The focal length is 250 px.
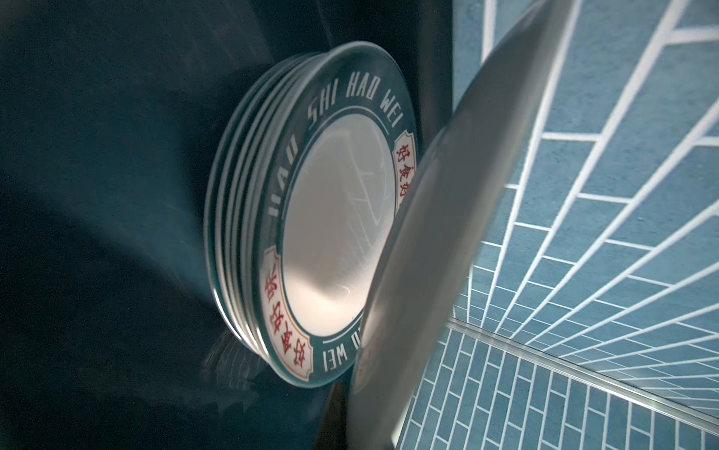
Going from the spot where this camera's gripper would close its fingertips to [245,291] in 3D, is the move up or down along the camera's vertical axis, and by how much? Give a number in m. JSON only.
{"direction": "up", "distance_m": 0.035}

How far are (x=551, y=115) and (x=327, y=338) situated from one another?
0.218 m

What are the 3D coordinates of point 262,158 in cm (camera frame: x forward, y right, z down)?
(9.1, -3.2, -2.9)

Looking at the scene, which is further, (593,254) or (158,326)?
(593,254)

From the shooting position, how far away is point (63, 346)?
0.089 m

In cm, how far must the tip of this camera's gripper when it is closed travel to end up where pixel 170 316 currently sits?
8.9

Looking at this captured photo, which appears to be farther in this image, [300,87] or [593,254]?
[593,254]

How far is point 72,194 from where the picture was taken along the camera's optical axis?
0.084 m

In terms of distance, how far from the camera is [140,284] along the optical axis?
10.5cm

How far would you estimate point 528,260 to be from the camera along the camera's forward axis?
1.189 feet

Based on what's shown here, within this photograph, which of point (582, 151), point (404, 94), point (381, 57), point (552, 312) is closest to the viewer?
point (381, 57)

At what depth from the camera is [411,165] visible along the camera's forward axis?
200mm

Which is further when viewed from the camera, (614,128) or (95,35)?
(614,128)

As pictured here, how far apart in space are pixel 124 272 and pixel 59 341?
2.8 centimetres

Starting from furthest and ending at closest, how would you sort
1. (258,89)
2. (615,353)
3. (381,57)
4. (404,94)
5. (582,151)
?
(615,353), (582,151), (404,94), (381,57), (258,89)

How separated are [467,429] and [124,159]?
973mm

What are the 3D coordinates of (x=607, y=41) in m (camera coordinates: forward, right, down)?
(0.140, 0.143, -0.106)

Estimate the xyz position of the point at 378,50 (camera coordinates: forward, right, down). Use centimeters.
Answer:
(12.9, 1.5, -9.3)

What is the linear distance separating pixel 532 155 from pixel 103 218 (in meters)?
0.287

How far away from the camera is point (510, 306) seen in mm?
546

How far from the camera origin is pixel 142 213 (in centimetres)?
10.1

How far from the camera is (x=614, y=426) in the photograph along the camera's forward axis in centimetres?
65.9

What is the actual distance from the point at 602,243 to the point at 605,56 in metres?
0.202

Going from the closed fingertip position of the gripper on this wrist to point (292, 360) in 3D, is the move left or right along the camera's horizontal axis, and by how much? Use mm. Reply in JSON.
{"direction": "left", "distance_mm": 26}

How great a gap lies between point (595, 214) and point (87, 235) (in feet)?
1.196

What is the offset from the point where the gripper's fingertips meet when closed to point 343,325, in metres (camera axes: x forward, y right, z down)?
(0.076, -0.003, -0.001)

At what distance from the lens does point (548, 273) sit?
0.367 metres
